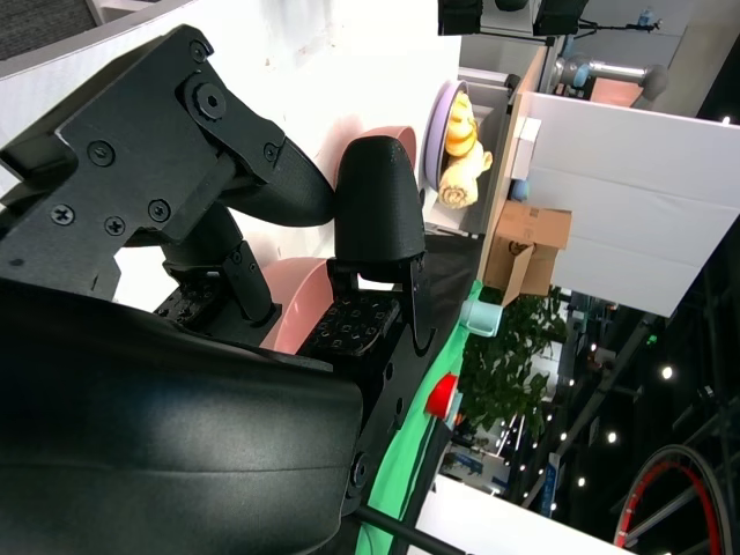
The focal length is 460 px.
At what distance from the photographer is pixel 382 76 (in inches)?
20.46

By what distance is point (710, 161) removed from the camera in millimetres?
1855

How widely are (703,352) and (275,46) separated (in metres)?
5.333

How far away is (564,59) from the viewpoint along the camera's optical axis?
2281mm

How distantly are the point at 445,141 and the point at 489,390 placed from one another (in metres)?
3.371

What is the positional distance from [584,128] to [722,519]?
354.7cm

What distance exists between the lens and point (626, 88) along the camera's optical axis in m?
2.235

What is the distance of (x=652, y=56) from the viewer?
3.539m

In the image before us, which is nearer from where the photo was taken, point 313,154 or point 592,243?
point 313,154

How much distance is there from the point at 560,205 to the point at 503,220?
356 mm

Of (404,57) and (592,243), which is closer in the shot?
(404,57)

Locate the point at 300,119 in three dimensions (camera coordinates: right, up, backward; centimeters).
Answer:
(-6.0, 13.2, -37.4)

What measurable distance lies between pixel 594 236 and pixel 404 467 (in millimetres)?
1753

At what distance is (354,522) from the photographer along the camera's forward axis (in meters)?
0.839

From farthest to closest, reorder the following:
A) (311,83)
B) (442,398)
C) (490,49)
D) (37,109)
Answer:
(490,49) → (442,398) → (311,83) → (37,109)

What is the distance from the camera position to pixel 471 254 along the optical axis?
1129 millimetres

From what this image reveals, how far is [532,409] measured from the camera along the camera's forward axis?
3805mm

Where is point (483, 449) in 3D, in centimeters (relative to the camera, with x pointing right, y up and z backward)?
(121.9, -186.0, -501.2)

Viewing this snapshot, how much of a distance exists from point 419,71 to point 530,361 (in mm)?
3529

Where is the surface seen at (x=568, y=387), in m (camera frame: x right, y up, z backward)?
(2.252, -1.241, -5.244)

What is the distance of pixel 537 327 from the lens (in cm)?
382.7

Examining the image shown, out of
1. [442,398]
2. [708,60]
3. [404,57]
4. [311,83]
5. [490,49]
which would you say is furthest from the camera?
[708,60]

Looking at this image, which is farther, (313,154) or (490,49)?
(490,49)
